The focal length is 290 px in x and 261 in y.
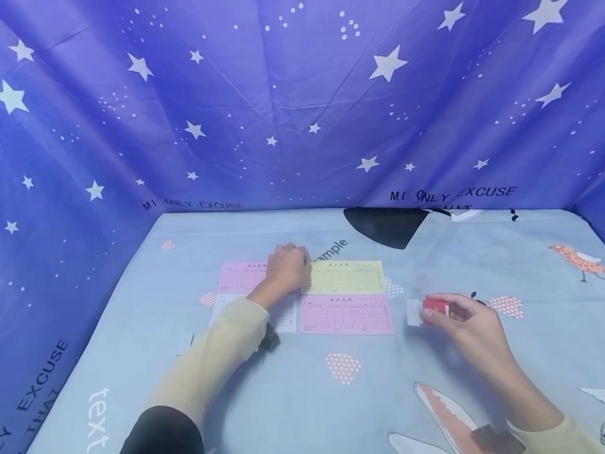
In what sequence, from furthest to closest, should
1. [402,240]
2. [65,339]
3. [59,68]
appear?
[402,240] > [65,339] > [59,68]

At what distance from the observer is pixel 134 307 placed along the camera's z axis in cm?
59.3

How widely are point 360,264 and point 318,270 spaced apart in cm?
8.9

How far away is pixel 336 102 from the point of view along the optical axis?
467mm

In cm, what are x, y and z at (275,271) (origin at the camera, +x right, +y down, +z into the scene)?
(-5.0, 9.2, 53.8)

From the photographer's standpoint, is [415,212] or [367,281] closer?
[367,281]

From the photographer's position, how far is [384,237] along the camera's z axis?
670 millimetres

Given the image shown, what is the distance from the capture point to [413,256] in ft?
2.083

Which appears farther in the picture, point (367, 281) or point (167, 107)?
point (367, 281)

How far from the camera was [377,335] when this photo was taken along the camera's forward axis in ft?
1.740

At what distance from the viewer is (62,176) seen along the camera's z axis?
0.500 metres

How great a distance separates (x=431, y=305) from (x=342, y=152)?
1.069ft

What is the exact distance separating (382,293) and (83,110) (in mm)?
675

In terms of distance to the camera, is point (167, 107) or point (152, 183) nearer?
point (167, 107)

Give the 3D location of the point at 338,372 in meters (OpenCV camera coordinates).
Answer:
(0.059, 0.268, 0.492)

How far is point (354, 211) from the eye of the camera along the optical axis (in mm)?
727

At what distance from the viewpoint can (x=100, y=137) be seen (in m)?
0.562

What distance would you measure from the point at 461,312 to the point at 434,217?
0.304 metres

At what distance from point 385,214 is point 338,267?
195 mm

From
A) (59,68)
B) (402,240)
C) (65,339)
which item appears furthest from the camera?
(402,240)

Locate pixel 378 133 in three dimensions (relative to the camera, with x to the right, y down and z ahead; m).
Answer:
(0.133, -0.185, 0.531)

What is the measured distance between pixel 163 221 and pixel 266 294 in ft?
1.400

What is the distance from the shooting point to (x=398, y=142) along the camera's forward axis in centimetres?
56.3
